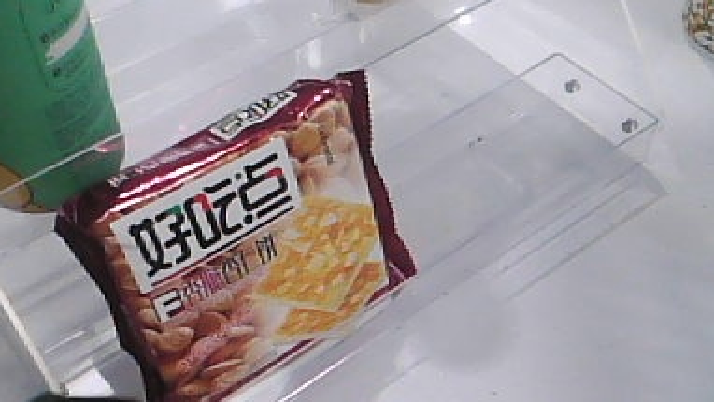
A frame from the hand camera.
Give me the width of the maroon-edged snack bag at column 238, row 249, please. Answer in cm. No need to be exact. Leave out the unit.
Answer:
13
What's the z-distance of the maroon-edged snack bag at column 238, row 249 from the camera? Answer in cm. No need to be exact. Leave out the unit.
Answer:
38
